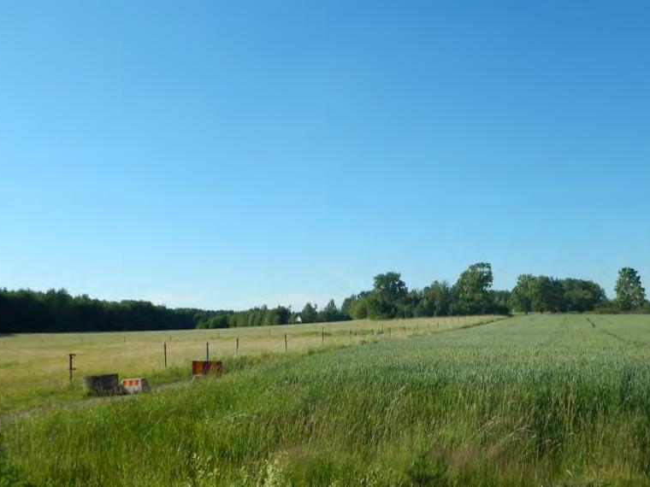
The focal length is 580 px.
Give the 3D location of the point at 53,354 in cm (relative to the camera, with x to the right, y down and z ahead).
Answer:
(-2304, 952, 5060)

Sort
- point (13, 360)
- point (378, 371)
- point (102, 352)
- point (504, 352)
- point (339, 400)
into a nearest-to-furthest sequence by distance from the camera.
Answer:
1. point (339, 400)
2. point (378, 371)
3. point (504, 352)
4. point (13, 360)
5. point (102, 352)

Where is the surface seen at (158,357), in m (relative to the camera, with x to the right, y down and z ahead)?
(-10.38, 7.17, 36.88)

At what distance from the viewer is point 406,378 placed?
483 inches

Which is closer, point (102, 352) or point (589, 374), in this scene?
point (589, 374)

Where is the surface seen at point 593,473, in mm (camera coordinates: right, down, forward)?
(3413, 2928, 7165)

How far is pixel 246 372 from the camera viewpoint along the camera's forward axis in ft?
59.2

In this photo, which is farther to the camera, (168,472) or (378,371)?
(378,371)

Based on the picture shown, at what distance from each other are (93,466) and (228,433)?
1.90 metres

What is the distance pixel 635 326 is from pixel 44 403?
59.0 m

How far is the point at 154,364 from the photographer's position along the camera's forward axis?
3215 centimetres

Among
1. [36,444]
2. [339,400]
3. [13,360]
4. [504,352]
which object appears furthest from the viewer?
[13,360]

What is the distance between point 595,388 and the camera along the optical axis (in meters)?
10.0

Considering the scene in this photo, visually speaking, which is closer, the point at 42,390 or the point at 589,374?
the point at 589,374

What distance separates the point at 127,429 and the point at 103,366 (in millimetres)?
28170

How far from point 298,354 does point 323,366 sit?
13.8 m

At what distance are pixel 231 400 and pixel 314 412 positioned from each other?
101 inches

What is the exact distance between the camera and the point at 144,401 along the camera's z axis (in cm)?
1265

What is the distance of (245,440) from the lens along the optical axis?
870cm

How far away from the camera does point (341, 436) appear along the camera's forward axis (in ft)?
29.4

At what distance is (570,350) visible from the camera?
20706 millimetres

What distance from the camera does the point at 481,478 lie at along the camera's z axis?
696 centimetres

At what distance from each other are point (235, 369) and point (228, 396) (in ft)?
45.6
